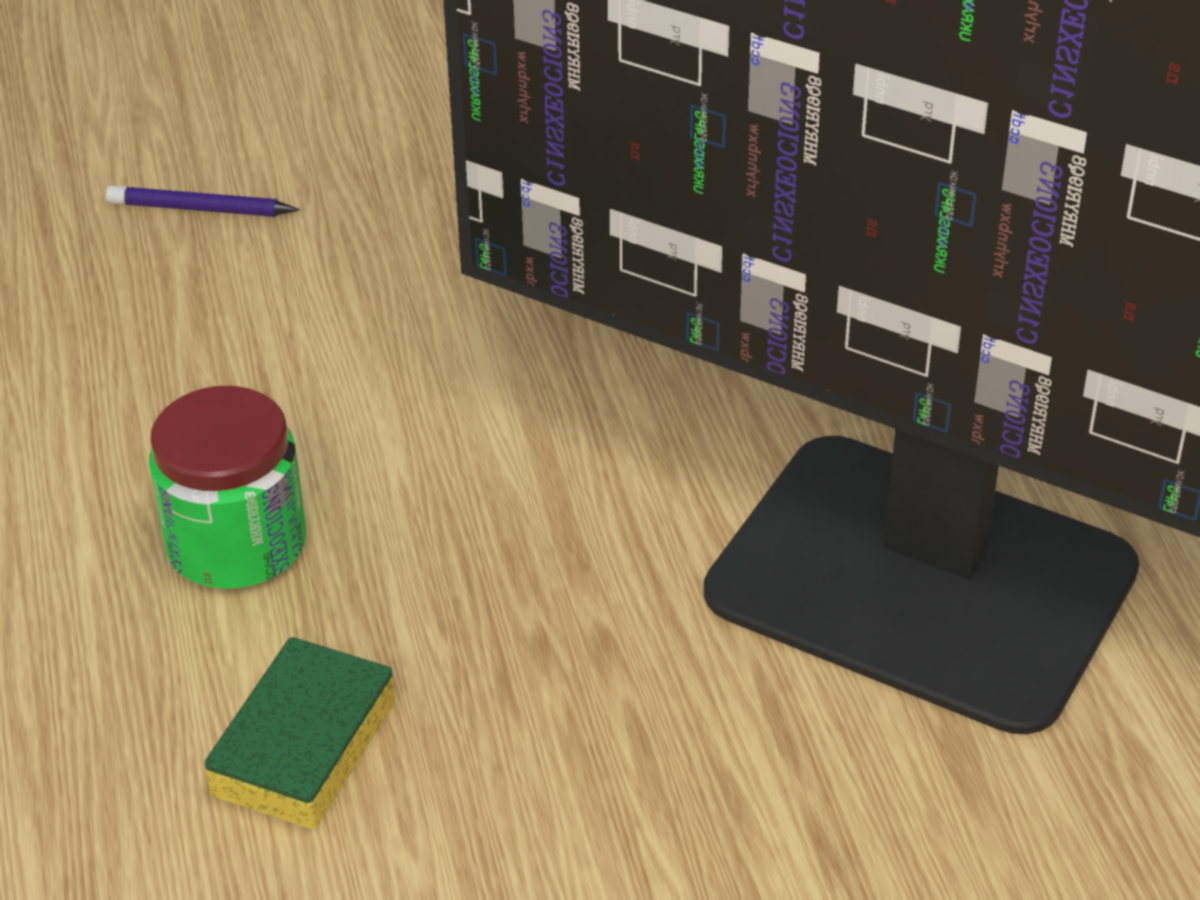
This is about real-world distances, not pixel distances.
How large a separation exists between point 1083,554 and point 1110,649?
0.221ft

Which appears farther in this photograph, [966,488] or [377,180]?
[377,180]

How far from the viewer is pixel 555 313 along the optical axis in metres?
1.58

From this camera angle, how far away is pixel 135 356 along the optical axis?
5.089 ft

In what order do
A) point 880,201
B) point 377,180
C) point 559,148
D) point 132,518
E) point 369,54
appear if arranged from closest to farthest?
point 880,201 < point 559,148 < point 132,518 < point 377,180 < point 369,54

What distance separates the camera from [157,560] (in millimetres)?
1414

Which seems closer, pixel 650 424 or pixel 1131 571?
pixel 1131 571

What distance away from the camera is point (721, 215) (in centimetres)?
129.0

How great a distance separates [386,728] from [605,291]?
280mm

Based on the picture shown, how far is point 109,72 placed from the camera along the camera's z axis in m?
1.79

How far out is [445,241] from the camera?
1637 mm

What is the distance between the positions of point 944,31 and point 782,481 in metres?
0.38

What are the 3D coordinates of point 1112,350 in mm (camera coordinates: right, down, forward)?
(261, -51, 1210)

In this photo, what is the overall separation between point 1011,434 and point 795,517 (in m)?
0.18

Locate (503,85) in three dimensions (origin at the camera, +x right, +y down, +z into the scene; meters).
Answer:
(-0.053, -0.202, 1.314)

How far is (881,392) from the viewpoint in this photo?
1310 millimetres

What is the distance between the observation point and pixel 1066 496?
4.742 feet
